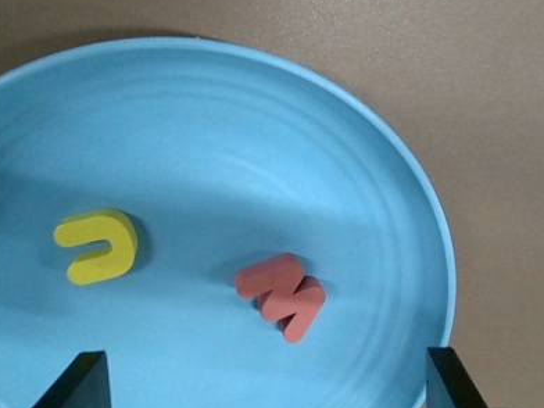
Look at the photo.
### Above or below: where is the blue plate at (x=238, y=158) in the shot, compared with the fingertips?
The blue plate at (x=238, y=158) appears above the fingertips in the shot.

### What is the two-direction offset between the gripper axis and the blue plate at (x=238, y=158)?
Go 1.2 centimetres left and 5.7 centimetres up.

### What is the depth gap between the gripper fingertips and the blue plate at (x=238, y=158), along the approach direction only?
3.0 centimetres more.

